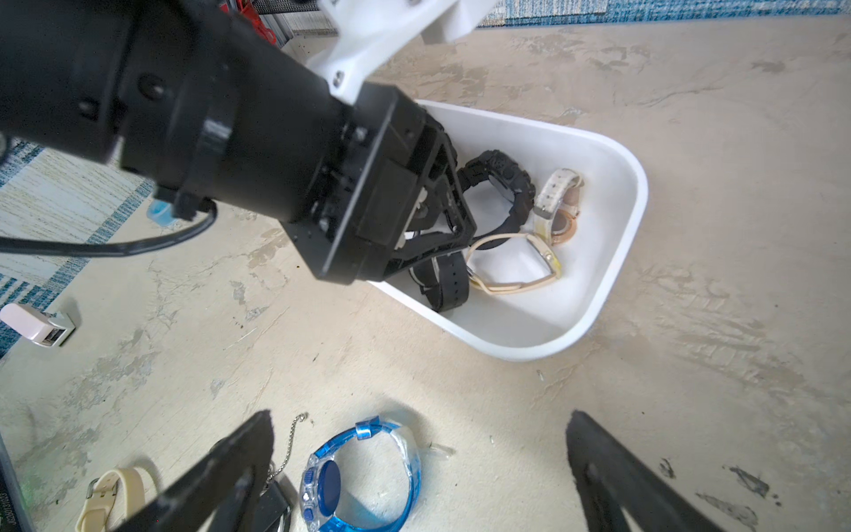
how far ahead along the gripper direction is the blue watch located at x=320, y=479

0.054 metres

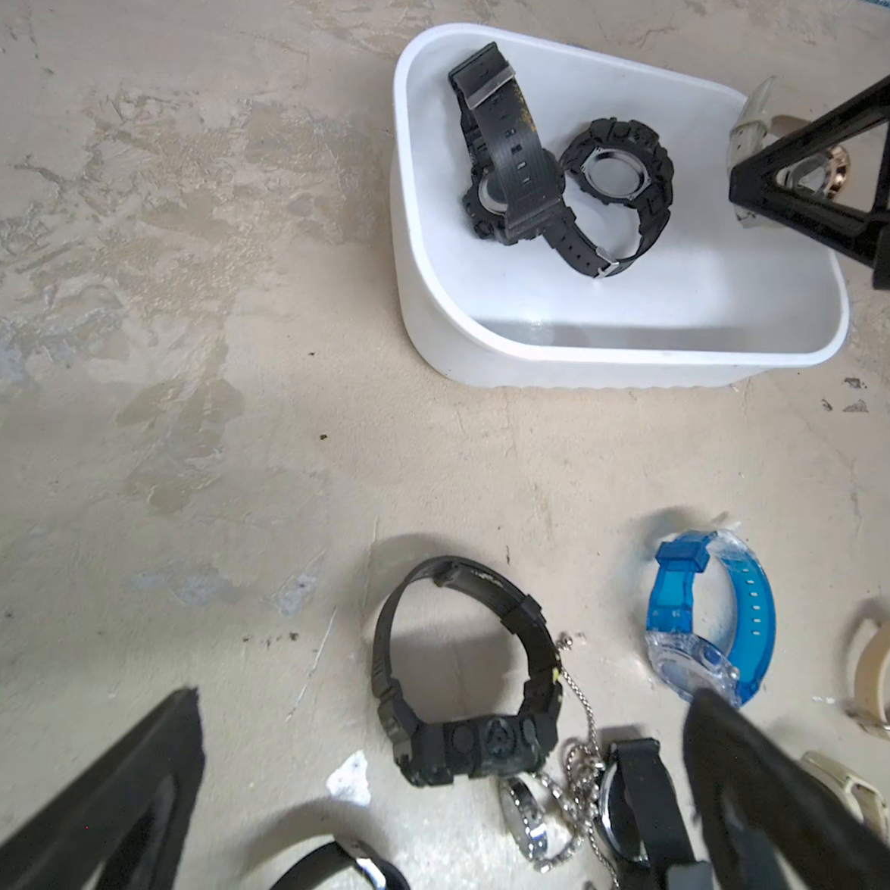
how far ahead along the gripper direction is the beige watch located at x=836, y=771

0.077 metres

